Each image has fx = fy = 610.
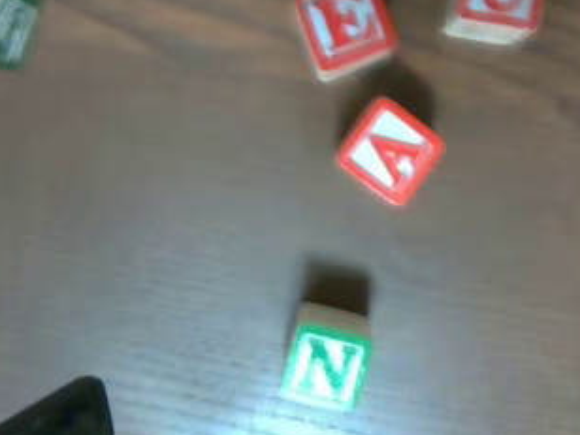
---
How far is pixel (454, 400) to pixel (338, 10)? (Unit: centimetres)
approx. 16.7 cm
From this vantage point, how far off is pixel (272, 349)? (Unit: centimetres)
approx. 26.1 cm
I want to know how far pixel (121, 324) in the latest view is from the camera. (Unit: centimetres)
approx. 26.3 cm
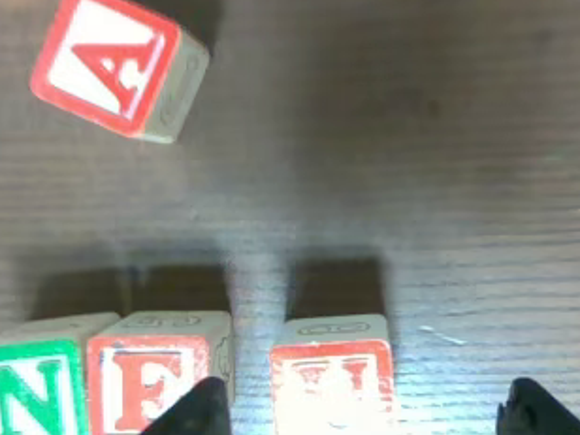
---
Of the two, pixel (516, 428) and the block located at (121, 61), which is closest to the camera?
pixel (516, 428)
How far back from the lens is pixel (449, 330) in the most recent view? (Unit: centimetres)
approx. 17.8 cm
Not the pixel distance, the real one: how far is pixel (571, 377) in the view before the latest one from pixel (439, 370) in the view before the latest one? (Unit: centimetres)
approx. 5.8 cm
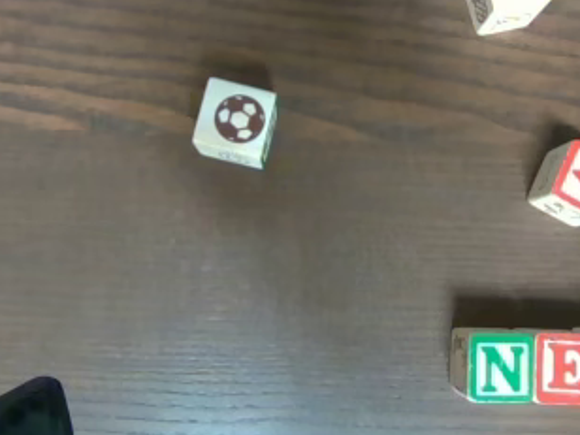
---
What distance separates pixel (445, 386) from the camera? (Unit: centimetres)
approx. 28.5 cm
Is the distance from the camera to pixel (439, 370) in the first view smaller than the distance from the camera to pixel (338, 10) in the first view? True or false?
false
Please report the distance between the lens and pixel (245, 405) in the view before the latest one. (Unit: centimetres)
approx. 18.7 cm
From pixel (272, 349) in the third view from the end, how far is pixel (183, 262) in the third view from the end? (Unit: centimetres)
approx. 5.1 cm
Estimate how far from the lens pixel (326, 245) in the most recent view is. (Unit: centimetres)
approx. 29.2 cm
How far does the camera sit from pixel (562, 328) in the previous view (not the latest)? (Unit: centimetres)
approx. 17.4 cm
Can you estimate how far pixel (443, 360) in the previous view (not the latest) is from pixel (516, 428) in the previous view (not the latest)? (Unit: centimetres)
approx. 10.3 cm
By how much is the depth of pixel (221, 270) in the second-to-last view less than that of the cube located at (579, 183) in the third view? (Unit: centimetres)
7.9 cm
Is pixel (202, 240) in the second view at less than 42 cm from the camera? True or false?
true
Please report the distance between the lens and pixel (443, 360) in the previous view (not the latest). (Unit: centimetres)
approx. 17.9 cm
